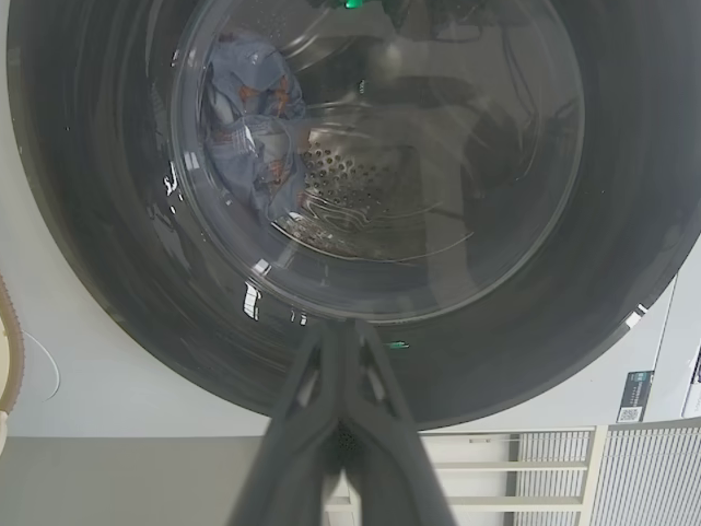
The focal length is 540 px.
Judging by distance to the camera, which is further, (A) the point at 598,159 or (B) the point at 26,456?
(B) the point at 26,456

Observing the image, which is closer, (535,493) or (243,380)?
(243,380)

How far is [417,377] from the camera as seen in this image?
442 millimetres

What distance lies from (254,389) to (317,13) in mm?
295

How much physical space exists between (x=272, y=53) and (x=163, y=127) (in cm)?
10.0

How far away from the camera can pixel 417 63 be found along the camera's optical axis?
1.291ft

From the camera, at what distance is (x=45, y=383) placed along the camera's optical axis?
0.528 m

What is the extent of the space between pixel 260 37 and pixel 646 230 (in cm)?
31.0

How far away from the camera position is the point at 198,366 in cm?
43.5

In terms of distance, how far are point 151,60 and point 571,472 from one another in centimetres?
60.3

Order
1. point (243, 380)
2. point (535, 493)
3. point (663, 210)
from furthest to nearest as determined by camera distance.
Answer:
point (535, 493) > point (243, 380) > point (663, 210)

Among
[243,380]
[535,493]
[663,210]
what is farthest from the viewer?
[535,493]

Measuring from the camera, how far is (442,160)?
42.0cm

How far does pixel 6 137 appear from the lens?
0.410 m

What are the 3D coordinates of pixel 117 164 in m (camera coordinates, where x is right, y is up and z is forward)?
(-0.164, 0.069, 0.378)

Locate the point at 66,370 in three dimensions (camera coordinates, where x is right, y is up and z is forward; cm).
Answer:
(-27.7, -10.5, 51.8)

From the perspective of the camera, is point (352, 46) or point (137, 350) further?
point (137, 350)

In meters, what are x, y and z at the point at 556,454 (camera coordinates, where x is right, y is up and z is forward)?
(0.236, -0.220, 0.602)

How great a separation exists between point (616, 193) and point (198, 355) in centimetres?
33.7

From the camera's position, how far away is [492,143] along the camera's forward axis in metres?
0.407

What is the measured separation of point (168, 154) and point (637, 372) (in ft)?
1.467

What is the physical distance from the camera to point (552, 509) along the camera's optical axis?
61.7 cm

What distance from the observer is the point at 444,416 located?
0.446 meters
